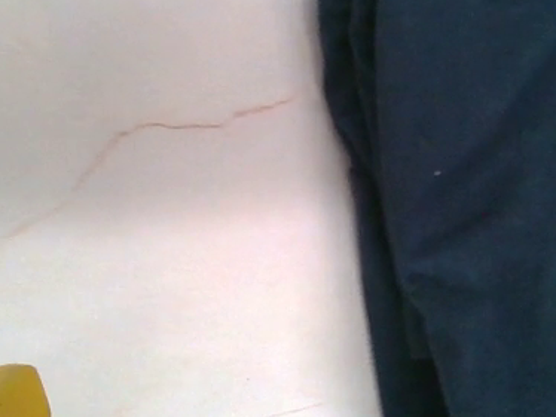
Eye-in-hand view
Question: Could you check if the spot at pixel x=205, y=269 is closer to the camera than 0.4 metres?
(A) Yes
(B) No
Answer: (A)

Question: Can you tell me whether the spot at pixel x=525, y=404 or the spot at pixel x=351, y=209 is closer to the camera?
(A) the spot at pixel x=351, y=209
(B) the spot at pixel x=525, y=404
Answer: (B)

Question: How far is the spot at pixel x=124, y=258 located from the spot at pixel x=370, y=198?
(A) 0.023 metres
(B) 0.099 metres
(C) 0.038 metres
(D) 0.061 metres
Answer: (B)

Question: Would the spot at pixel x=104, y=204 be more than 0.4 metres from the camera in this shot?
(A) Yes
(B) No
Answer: (B)

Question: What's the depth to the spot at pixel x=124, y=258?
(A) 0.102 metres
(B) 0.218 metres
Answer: (B)

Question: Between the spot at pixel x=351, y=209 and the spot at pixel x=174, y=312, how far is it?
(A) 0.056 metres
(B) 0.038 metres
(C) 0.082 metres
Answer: (C)

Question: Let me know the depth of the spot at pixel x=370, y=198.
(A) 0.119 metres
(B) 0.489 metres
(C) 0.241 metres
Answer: (C)

